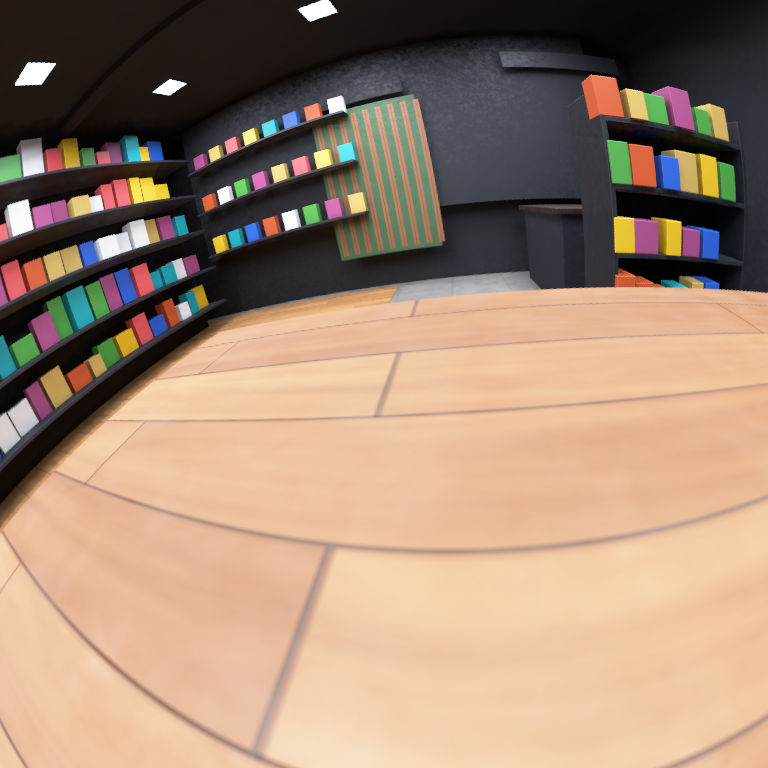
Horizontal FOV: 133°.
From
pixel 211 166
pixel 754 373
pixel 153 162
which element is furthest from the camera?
pixel 211 166

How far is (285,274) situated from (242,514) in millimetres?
4645

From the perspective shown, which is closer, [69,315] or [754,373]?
[754,373]

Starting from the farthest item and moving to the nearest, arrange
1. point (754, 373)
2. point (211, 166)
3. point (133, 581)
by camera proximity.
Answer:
point (211, 166), point (754, 373), point (133, 581)

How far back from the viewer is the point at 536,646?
0.063 m

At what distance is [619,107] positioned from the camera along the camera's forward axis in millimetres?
830

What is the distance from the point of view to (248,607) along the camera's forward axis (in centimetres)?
8.8

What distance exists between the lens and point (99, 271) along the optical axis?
2.524 metres

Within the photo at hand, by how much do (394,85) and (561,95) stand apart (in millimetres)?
1831

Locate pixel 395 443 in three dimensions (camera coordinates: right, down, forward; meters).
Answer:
(0.005, 0.028, 0.154)

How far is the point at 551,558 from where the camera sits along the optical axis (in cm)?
8.6

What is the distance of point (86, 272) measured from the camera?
2.132 meters

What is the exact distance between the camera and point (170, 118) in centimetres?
262.7

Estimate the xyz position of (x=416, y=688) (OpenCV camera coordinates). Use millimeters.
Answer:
(8, 80, 61)

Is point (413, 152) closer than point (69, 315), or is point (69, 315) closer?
point (69, 315)

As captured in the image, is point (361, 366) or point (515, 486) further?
point (361, 366)

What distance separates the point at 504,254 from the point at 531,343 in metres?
3.983

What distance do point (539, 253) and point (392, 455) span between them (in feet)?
10.688

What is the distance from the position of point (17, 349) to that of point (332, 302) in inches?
132.37

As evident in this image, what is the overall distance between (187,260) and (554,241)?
4.052 metres

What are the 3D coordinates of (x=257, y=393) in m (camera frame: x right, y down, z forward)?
(-0.092, 0.007, 0.230)

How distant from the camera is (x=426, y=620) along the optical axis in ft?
0.258

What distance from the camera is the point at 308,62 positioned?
2465 millimetres
